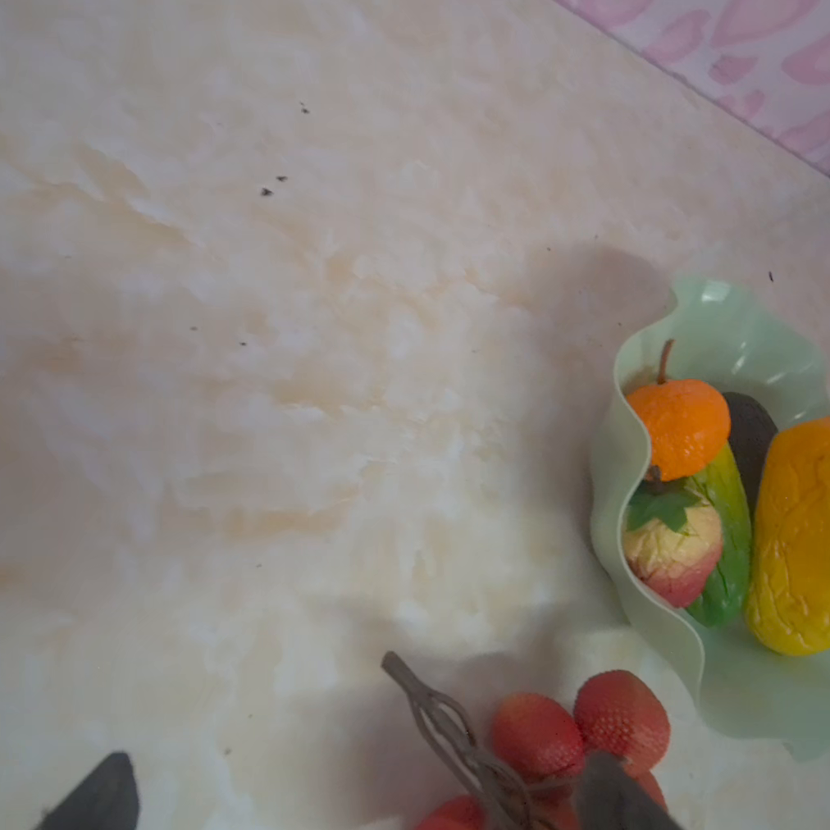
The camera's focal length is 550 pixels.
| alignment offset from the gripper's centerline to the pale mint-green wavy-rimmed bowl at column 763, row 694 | right by 211 millimetres, then down by 134 millimetres |
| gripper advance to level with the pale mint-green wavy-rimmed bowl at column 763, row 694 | 139 millimetres |
